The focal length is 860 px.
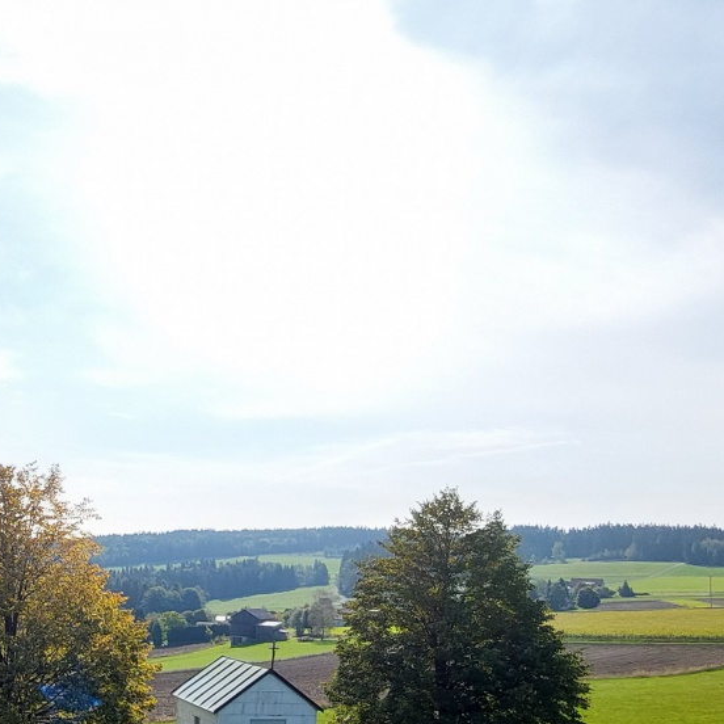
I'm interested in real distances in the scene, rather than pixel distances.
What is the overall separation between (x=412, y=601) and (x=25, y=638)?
51.8 feet

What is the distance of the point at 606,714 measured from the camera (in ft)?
189

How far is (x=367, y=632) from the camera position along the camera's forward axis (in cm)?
3479

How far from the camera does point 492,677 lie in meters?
33.0

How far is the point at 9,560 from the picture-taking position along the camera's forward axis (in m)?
26.7

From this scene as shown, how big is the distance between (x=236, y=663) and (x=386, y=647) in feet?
20.1

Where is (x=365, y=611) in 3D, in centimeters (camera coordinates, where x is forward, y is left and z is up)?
(3490, -2, -1076)

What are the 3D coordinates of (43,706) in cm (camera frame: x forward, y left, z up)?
(2521, 1028, -1136)

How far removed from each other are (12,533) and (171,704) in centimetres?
5409

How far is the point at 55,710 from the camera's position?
25.4 meters

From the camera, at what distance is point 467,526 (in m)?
36.2

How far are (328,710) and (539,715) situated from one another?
13559mm

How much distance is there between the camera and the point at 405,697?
3251 centimetres

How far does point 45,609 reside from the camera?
2653cm

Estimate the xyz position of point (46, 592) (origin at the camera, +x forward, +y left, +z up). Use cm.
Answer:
(2682, 1066, -800)

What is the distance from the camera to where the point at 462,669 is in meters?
33.4
